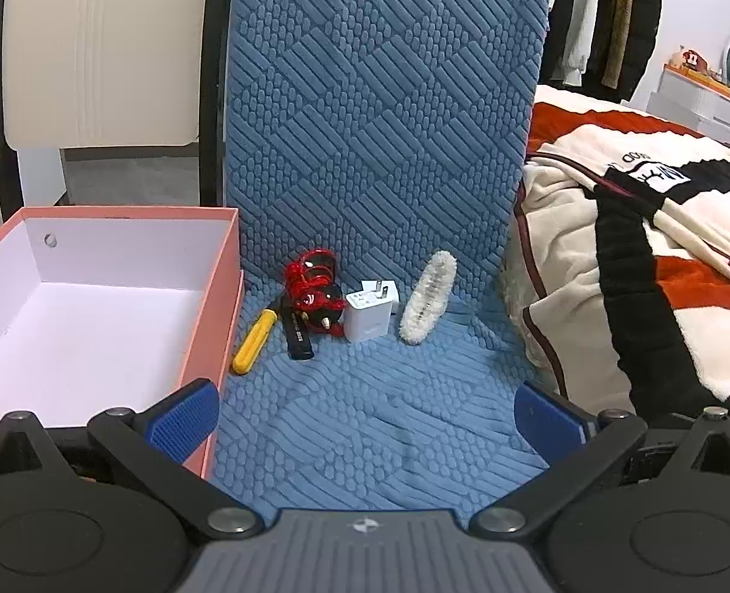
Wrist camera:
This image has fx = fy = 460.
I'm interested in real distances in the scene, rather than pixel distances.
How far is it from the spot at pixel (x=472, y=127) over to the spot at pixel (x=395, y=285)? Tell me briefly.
It's about 239 millimeters.
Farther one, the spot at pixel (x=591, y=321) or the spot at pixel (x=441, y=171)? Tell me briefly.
The spot at pixel (x=441, y=171) is deeper.
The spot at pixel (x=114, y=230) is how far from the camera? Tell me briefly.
Roughly 520 millimeters.
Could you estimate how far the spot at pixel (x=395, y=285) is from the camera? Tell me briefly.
Around 641 millimeters.
